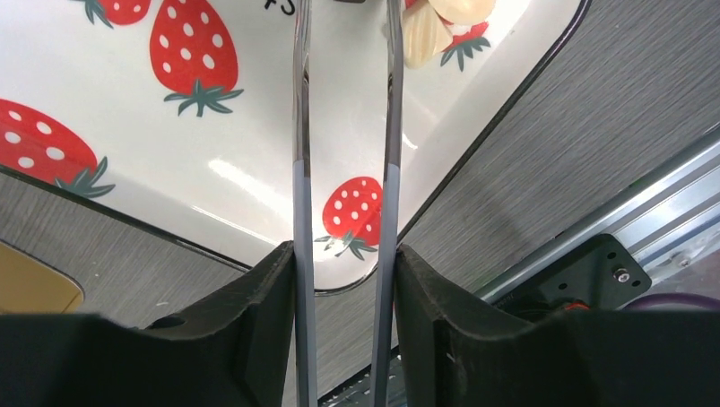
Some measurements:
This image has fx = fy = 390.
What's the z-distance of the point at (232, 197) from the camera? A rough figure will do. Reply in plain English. Depth: 25 centimetres.
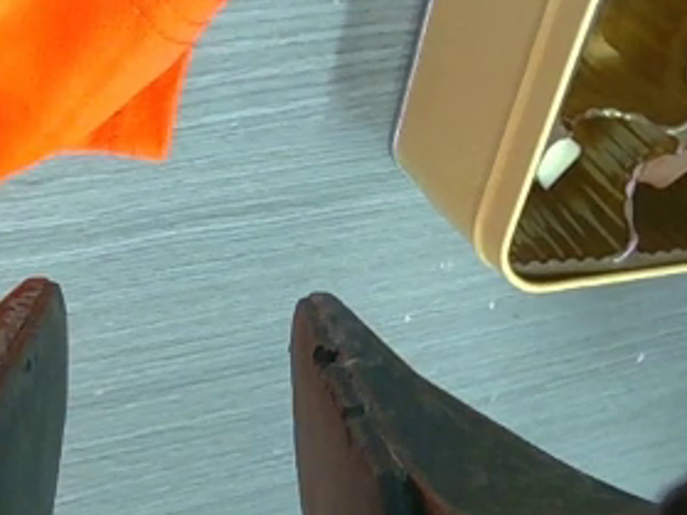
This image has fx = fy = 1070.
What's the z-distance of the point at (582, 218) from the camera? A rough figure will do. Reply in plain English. Depth: 32 centimetres.
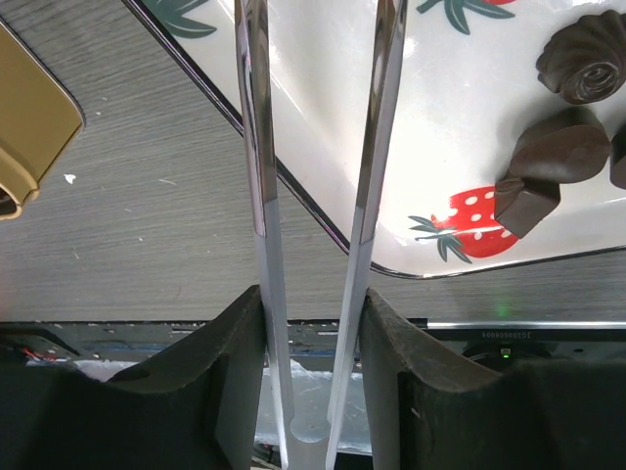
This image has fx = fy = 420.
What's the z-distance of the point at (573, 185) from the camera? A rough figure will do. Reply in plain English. Depth: 19 centimetres.
